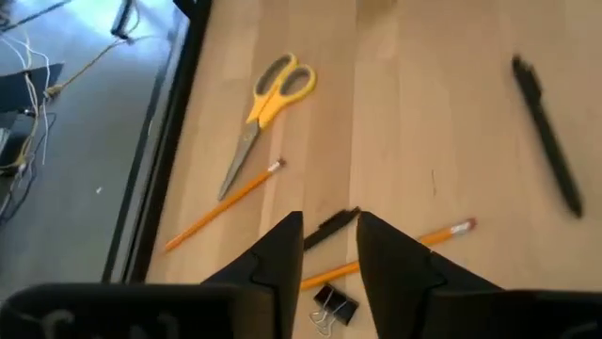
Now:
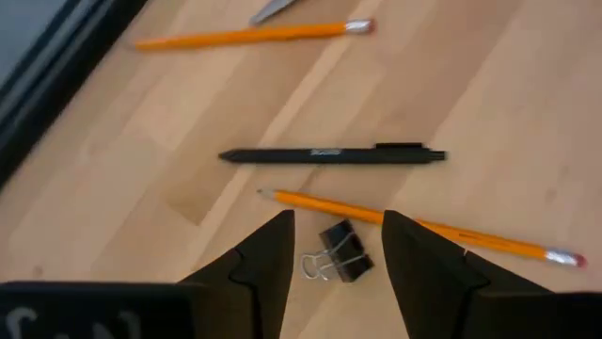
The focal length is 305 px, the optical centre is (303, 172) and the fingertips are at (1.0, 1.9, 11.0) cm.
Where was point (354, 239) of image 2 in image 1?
[336, 293]
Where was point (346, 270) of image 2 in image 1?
[339, 318]
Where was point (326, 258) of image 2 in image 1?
[323, 311]
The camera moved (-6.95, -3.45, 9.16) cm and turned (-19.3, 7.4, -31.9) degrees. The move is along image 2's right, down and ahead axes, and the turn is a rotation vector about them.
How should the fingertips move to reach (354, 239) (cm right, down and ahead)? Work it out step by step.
In image 1: (336, 293)
Lens distortion: small
Corrected for the turn = (336, 293) rotated by (19.3, -7.4, 31.9) degrees = (260, 178)
Shift in x = 260 - 354 = -94 px
Pixels from centre = 260 - 303 = -43 px
Depth = (focal length × move right - pixels from centre × move ahead) / shift = (305 × (-6.95) - (-43) × 9.16) / (-94) = (-2119.75 - (-393.88)) / (-94) = -1725.87 / (-94) = 18.4 cm
Right of the camera = (x - centre x) × depth / focal length = (354 - 303) × 18.4 / 305 = 3.1 cm
Down from the camera = (y - centre y) × depth / focal length = (239 - 172) × 18.4 / 305 = 4.0 cm
From the fingertips = (right, down, depth) - fingertips = (3.1, 4.0, 18.4) - (1.0, 1.9, 11.0) = (2.1, 2.1, 7.4) cm
Would the fingertips close on that exact spot? no
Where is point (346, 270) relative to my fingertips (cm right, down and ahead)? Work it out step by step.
In image 1: (339, 318)
Lens distortion: small
Corrected for the turn = (339, 318) rotated by (19.3, -7.4, 31.9) degrees = (251, 198)
Shift in x = 251 - 346 = -95 px
Pixels from centre = 251 - 303 = -52 px
Depth = (focal length × move right - pixels from centre × move ahead) / shift = (305 × (-6.95) - (-52) × 9.16) / (-95) = (-2119.75 - (-476.32)) / (-95) = -1643.43 / (-95) = 17.3 cm
Right of the camera = (x - centre x) × depth / focal length = (346 - 303) × 17.3 / 305 = 2.4 cm
Down from the camera = (y - centre y) × depth / focal length = (270 - 172) × 17.3 / 305 = 5.6 cm
From the fingertips = (right, down, depth) - fingertips = (2.4, 5.6, 17.3) - (1.0, 1.9, 11.0) = (1.4, 3.7, 6.3) cm
Would the fingertips close on that exact spot? no
